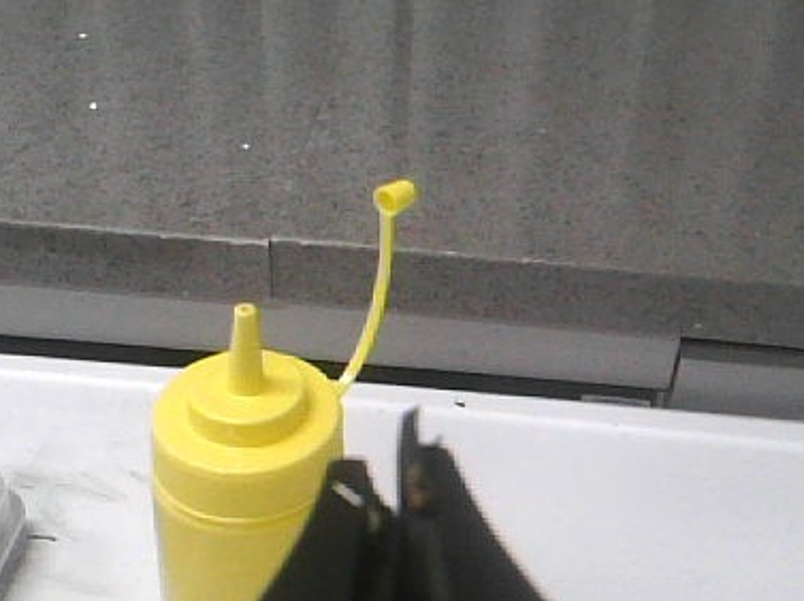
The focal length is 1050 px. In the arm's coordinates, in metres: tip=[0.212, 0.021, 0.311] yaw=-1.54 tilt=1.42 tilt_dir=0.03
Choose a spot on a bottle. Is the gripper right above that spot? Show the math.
Bottle: at (231, 508)
Going straight down, the gripper lands: below the picture
Offset right in the picture ≈ -0.048 m
Offset up in the picture ≈ 0.152 m
Picture right, in the arm's axes = (cos(yaw), sin(yaw)) = (cos(-1.54), sin(-1.54)) = (0.031, -1.000)
Picture up, in the arm's axes = (-sin(yaw), cos(yaw)) = (1.000, 0.031)
Move = offset right × picture right + offset up × picture up = -0.048 × (0.031, -1.000) + 0.152 × (1.000, 0.031) = (0.151, 0.053) m
Target = tip + move = (0.212, 0.021) + (0.151, 0.053) = (0.363, 0.074) m
Distance to move = √(0.151² + 0.053²) = 0.160 m
Lined up (within 0.02 m)? 0.160 ≥ 0.02, so no
